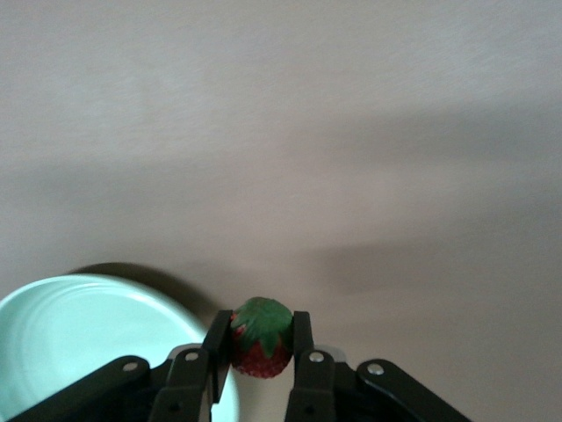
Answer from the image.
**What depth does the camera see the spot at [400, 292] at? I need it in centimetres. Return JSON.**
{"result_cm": 23.4}

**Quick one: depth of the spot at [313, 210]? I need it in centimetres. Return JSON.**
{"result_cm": 22.3}

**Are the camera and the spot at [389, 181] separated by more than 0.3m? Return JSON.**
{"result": false}

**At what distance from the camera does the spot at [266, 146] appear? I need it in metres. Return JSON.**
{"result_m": 0.213}

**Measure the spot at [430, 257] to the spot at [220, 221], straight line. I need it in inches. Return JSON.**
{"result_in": 5.6}

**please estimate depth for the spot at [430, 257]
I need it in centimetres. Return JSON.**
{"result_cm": 22.5}

